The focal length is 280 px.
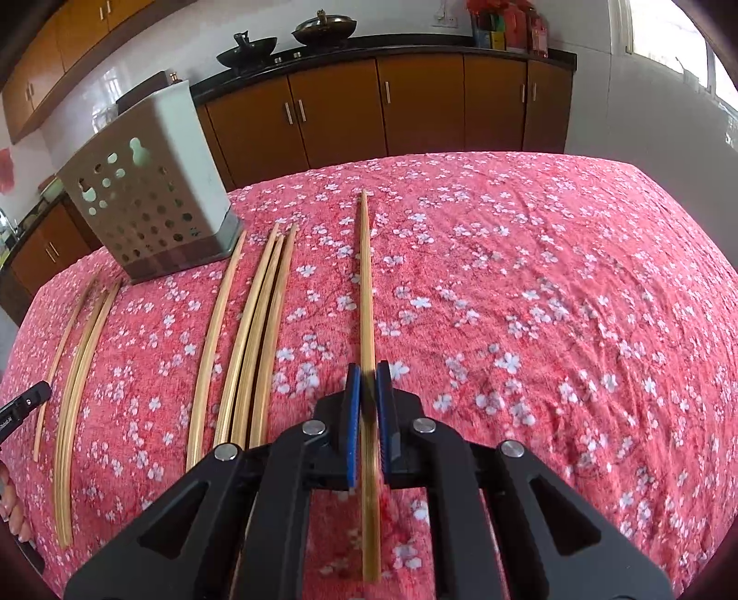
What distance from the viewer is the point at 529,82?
37.82 inches

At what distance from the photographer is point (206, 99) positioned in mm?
835

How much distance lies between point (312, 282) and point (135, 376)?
0.14 meters

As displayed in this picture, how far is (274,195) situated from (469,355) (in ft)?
0.77

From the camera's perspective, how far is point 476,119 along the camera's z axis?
114.0cm

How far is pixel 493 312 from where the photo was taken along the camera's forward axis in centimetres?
14.5

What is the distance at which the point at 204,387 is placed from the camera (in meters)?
0.13

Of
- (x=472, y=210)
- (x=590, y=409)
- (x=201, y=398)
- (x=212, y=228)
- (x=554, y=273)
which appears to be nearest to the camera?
(x=590, y=409)

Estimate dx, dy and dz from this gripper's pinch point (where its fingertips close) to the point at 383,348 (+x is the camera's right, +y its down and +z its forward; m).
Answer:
(0.006, -0.013, 0.010)

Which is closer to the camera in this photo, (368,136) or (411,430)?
(411,430)

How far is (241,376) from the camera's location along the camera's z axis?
133 mm

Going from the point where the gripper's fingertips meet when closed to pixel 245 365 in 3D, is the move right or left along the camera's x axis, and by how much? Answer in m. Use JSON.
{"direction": "left", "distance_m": 0.065}

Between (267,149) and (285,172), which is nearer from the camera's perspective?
(267,149)

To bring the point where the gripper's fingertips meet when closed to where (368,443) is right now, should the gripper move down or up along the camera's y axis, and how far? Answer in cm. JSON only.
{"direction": "down", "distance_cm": 2.3}

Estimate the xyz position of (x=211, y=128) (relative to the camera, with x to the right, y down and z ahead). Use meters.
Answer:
(-0.688, -0.752, 0.944)

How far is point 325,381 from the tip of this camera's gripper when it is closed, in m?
0.02

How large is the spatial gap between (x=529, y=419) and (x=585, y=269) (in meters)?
0.12

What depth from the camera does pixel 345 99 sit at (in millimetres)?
1001

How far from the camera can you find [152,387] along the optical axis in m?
0.14

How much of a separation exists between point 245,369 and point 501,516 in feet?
0.43

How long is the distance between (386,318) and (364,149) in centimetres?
126.9

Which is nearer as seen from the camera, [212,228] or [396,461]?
[396,461]

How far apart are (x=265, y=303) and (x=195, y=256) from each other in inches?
3.76

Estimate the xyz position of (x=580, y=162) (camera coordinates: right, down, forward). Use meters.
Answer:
(0.295, -0.191, 0.280)

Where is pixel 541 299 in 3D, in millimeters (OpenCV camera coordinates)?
(102, 0, 147)

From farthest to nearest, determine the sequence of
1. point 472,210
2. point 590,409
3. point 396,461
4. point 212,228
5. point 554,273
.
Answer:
point 472,210
point 212,228
point 554,273
point 590,409
point 396,461

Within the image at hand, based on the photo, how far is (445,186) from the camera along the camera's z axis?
0.24 meters
